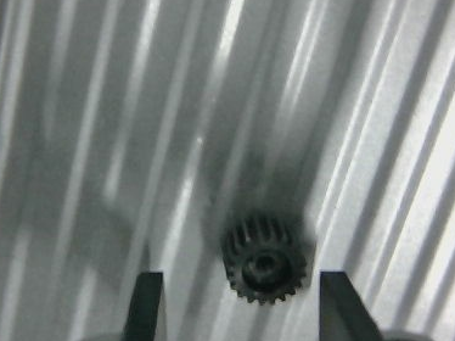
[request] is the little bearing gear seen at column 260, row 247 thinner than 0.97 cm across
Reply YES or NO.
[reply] NO
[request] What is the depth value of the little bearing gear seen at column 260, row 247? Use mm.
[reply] 144 mm
